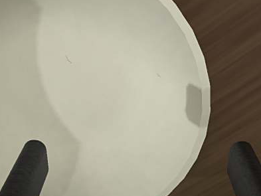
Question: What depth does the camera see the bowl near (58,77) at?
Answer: Approx. 0.157 m

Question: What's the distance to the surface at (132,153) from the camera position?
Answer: Approx. 0.162 m

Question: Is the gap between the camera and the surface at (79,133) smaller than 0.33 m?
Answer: Yes

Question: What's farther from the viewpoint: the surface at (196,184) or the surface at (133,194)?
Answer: The surface at (196,184)

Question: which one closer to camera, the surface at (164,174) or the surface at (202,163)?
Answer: The surface at (164,174)

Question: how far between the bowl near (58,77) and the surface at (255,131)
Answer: Approx. 0.095 m

